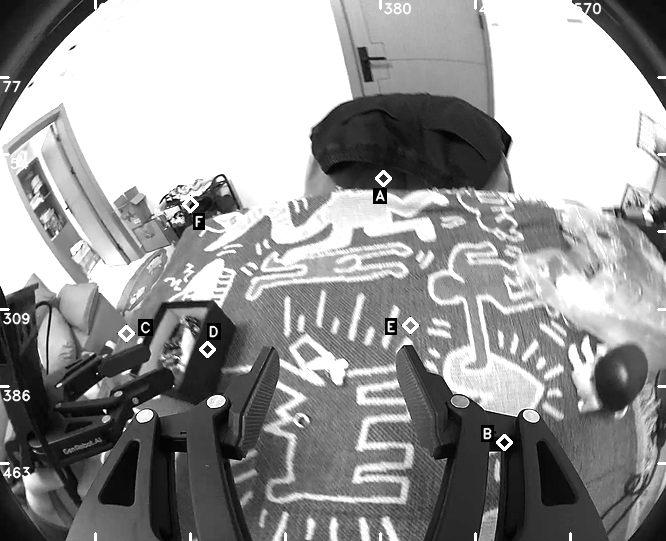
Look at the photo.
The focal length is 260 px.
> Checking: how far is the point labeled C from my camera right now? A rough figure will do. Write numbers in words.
three hundred thirty-seven millimetres
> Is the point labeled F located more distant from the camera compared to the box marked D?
yes
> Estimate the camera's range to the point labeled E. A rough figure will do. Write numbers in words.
two hundred seventy-three millimetres
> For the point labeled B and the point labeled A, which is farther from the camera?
the point labeled A
